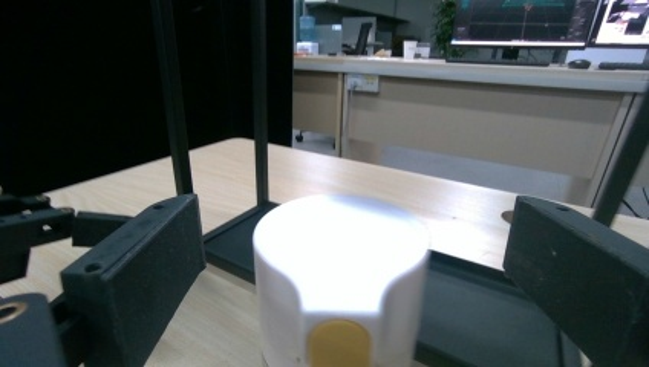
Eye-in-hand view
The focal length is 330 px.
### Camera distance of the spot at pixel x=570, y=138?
about 1055 millimeters

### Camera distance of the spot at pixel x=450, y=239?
about 263 millimeters

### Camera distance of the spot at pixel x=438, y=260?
about 223 millimeters

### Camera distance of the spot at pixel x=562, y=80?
about 1014 millimeters

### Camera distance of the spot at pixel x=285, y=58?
about 1182 millimeters

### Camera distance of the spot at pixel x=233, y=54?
about 1355 millimeters

